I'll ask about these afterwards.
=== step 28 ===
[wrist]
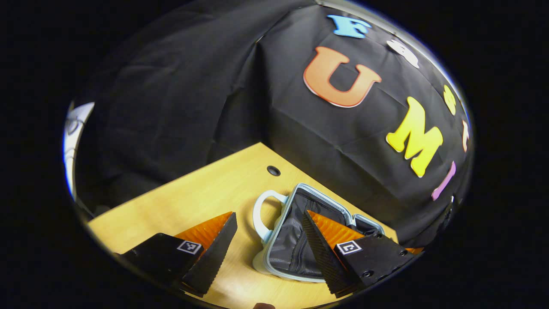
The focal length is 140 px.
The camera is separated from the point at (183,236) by 7.4 cm.
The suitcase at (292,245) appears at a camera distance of 19.9 cm.
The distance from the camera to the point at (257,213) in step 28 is 21.5 cm.
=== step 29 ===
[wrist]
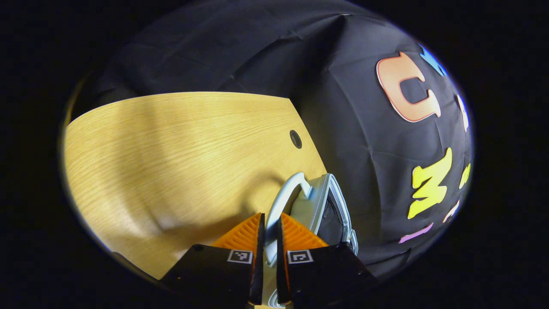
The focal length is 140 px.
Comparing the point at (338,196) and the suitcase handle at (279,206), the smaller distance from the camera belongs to the suitcase handle at (279,206).
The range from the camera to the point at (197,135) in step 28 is 56.5 cm.
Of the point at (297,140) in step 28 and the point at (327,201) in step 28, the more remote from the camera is the point at (297,140) in step 28.
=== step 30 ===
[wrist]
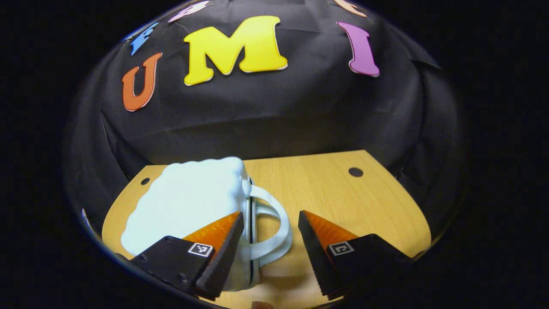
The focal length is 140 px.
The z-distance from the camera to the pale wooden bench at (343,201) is 31.4 cm.
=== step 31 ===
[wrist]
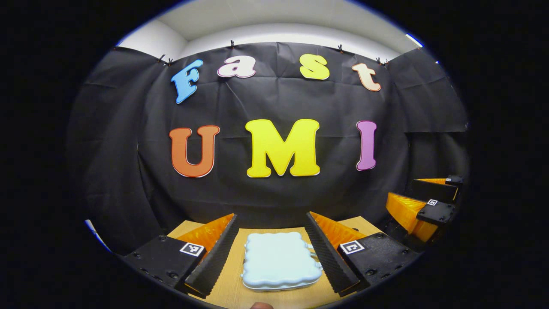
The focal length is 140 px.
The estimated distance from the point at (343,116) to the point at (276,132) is 37.7 cm.
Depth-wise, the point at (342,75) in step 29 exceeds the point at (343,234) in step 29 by 6.3 cm.
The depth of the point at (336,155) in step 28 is 52.3 cm.
